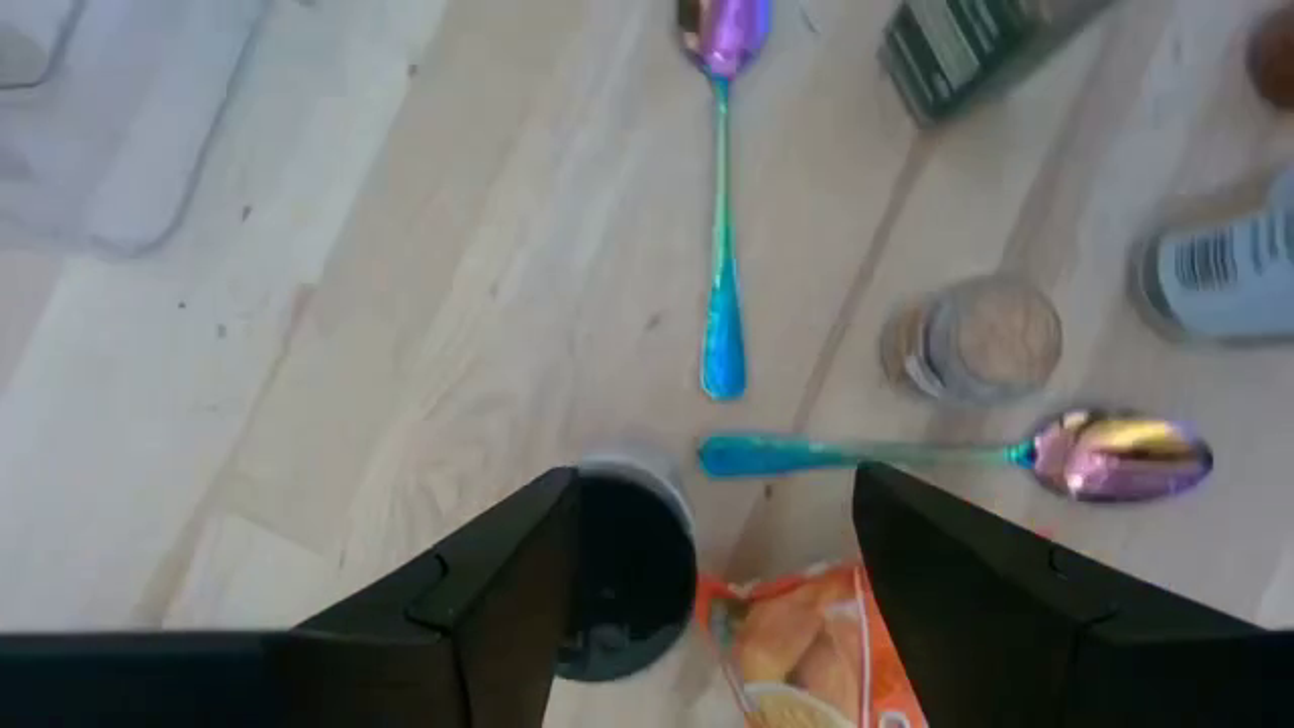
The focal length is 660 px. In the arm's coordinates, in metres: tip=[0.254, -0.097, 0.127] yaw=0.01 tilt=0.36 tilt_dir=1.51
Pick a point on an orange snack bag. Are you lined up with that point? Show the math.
Orange snack bag: at (797, 633)
Spot straight below the gripper: (670, 425)
Gap right in the picture: about 0.039 m
Gap up in the picture: about -0.065 m
Picture right, in the arm's axes = (cos(yaw), sin(yaw)) = (cos(0.01), sin(0.01)) = (1.000, 0.010)
Picture up, in the arm's axes = (-sin(yaw), cos(yaw)) = (-0.010, 1.000)
Move = gap right * picture right + gap up * picture up = 0.039 * (1.000, 0.010) + (-0.065) * (-0.010, 1.000) = (0.040, -0.065) m
Target = tip + move = (0.254, -0.097) + (0.040, -0.065) = (0.294, -0.162) m
Length of the move = sqrt(0.040^2 + (-0.065)^2) = 0.076 m
Lined up (within 0.02 m)? 0.076 >= 0.02, so no
